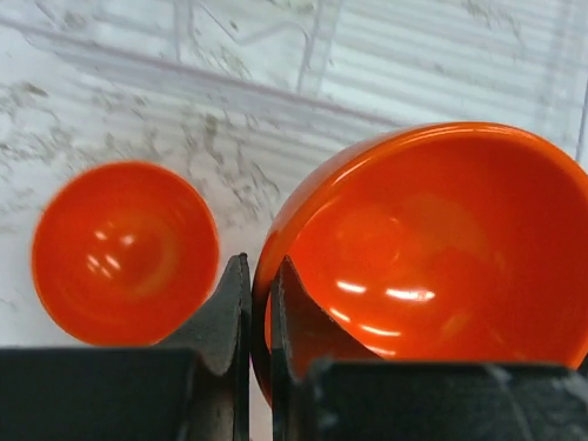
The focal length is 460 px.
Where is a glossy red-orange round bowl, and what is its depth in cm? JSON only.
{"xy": [125, 245], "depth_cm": 30.6}
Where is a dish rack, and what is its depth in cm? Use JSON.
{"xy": [347, 33], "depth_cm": 35.5}
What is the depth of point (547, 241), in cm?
14.9
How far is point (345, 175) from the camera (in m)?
0.113
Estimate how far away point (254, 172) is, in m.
0.340
